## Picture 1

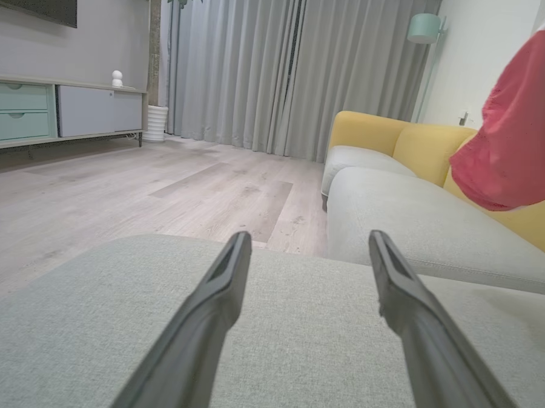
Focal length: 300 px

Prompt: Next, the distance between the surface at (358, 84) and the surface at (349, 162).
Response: 2.1 m

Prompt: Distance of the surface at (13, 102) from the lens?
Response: 1.7 m

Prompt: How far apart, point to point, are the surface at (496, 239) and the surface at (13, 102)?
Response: 2.2 m

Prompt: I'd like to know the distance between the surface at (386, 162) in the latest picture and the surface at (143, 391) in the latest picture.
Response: 2.1 m

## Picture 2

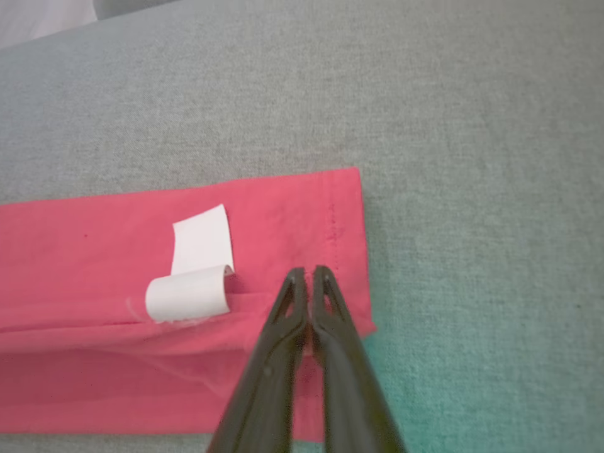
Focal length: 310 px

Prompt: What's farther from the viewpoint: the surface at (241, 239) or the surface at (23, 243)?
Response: the surface at (23, 243)

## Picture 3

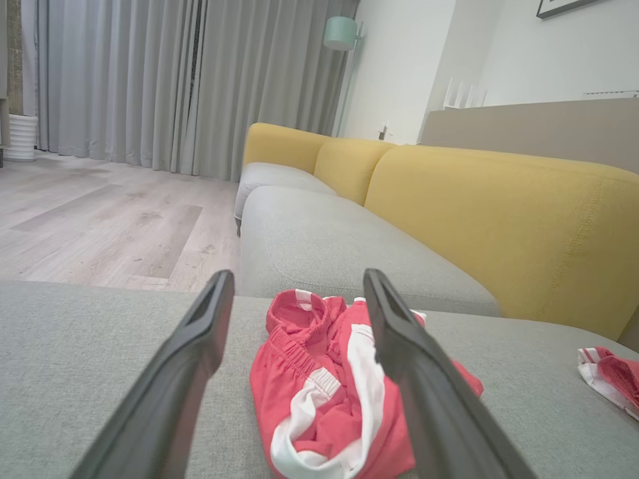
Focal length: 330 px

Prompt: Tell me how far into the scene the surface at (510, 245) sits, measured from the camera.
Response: 0.8 m

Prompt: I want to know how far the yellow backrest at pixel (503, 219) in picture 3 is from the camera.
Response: 0.9 m

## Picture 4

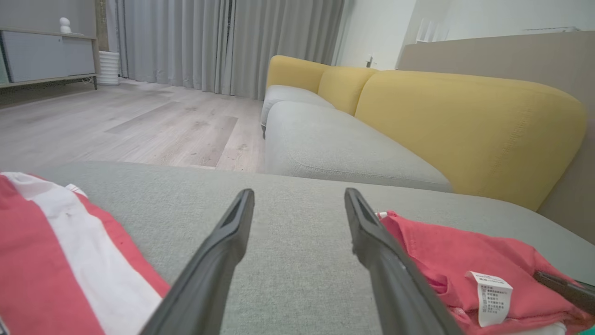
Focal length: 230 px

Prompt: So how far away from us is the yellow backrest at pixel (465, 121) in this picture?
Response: 0.8 m

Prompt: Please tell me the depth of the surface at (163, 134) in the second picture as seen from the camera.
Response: 0.2 m

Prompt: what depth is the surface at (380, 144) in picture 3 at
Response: 1.8 m

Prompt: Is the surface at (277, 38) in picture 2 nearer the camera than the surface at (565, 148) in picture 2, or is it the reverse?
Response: the surface at (565, 148) in picture 2

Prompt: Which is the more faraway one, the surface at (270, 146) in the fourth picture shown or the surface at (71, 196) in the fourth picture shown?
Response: the surface at (270, 146) in the fourth picture shown

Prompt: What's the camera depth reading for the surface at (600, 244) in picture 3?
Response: 0.7 m

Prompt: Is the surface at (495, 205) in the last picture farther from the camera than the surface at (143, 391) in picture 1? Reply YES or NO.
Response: YES

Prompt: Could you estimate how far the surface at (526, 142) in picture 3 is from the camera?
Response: 1.3 m

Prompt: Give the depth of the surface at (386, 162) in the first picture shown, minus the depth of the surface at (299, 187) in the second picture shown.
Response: 1.9 m

